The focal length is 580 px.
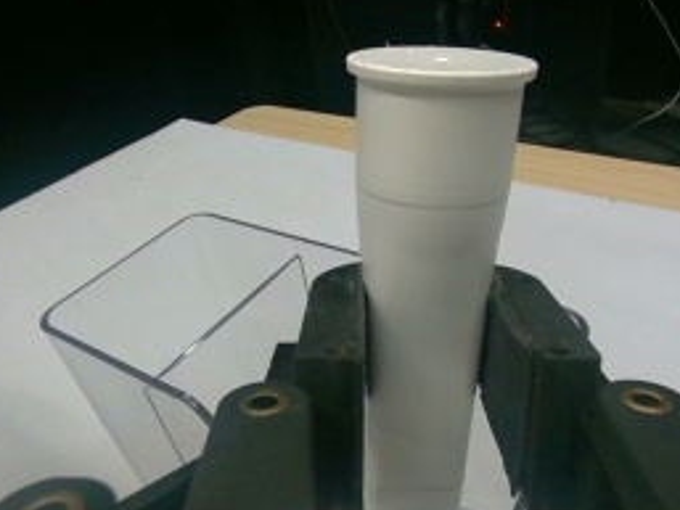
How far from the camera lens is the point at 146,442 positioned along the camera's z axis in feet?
0.51

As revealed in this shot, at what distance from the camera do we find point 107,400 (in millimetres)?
152

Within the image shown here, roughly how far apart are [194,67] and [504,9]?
894mm

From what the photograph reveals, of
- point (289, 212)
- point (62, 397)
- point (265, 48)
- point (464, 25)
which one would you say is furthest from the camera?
point (464, 25)

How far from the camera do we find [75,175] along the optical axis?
1.582 feet

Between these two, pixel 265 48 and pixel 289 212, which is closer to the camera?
pixel 289 212

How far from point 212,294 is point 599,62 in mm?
1452

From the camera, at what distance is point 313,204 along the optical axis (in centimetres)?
38.9

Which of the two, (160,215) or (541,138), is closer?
(160,215)

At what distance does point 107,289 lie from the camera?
0.537ft

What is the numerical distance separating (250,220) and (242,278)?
0.664 feet

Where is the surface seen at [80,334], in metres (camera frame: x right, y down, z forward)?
(-0.069, 0.021, 0.158)

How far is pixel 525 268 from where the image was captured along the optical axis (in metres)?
0.30

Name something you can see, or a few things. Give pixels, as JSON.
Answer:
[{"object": "tube", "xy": [435, 291]}]

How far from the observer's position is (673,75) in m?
1.54

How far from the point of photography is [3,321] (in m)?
0.33

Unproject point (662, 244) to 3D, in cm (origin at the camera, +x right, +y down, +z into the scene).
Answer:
(17.5, -0.6, 30.2)
